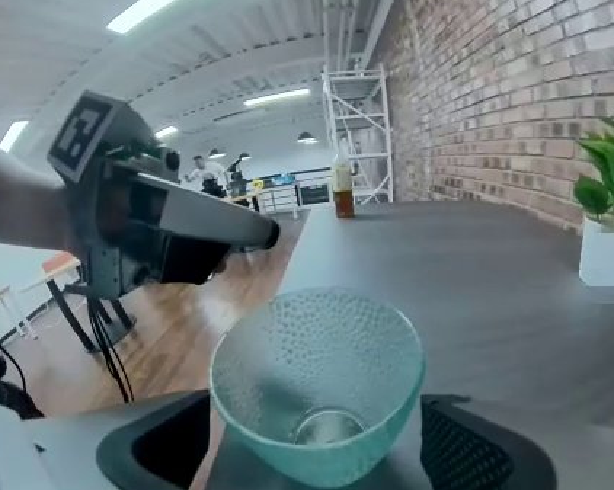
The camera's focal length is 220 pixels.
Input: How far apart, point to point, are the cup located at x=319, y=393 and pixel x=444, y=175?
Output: about 1.48 m
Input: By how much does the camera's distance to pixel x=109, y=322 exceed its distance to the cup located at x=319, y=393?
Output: about 1.53 m
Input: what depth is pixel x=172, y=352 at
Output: about 1.24 m
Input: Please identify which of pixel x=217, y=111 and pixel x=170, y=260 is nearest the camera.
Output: pixel x=170, y=260
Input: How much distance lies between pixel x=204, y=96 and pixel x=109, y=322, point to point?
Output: about 4.11 m
